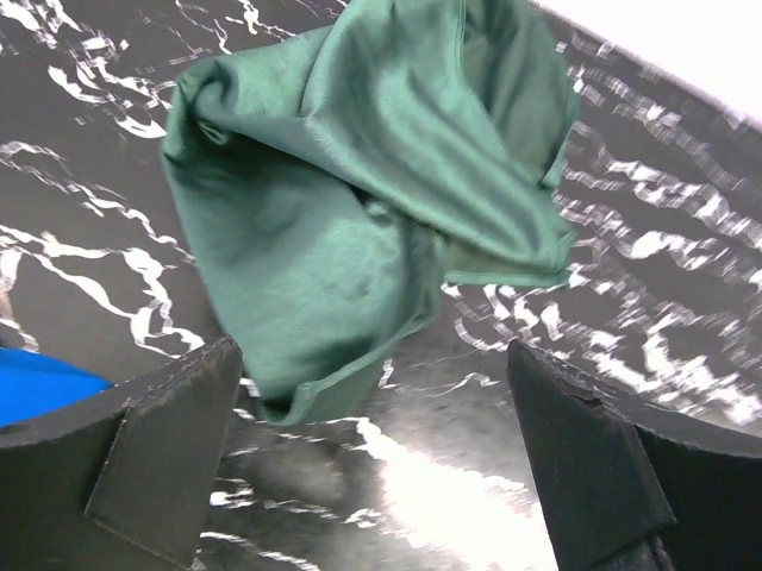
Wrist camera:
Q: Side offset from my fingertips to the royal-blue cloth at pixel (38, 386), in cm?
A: 15.7cm left.
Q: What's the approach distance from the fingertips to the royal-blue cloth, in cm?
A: 2.0cm.
